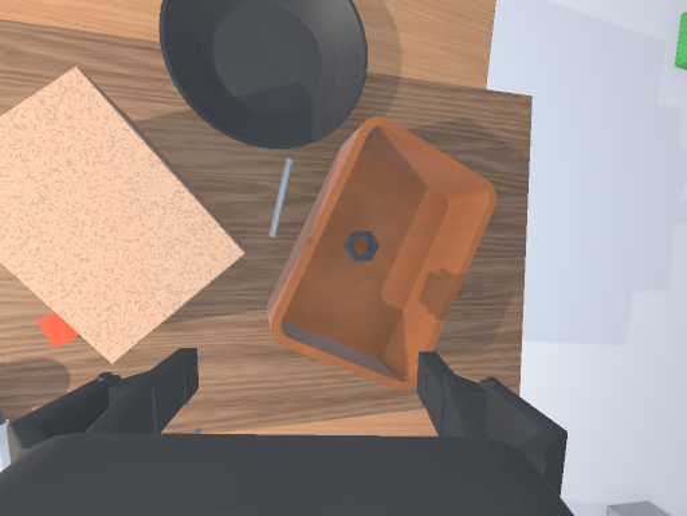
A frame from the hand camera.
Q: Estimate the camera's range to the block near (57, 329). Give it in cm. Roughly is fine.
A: That's 24 cm.
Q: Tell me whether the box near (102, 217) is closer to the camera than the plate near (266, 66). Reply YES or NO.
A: YES
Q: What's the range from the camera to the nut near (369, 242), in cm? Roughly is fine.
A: Looks like 31 cm.
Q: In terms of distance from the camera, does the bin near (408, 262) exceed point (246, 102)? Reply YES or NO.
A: YES
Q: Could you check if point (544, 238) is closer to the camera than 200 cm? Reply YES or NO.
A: YES
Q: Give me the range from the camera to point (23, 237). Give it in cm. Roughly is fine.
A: Its depth is about 18 cm.
